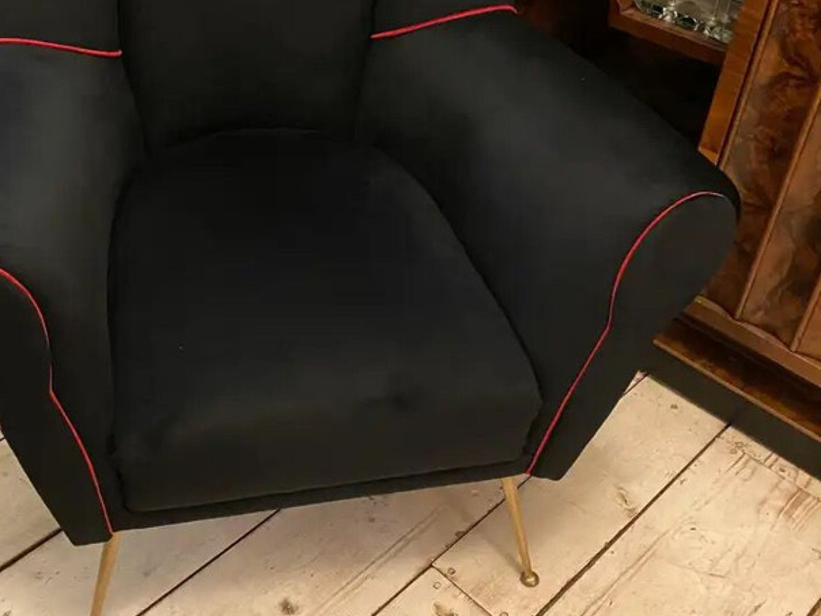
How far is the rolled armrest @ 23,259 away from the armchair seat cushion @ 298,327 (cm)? around 30 cm
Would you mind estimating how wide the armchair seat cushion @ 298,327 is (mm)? around 442 mm
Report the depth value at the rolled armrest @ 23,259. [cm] around 146 cm
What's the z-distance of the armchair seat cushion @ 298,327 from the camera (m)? around 1.63 m
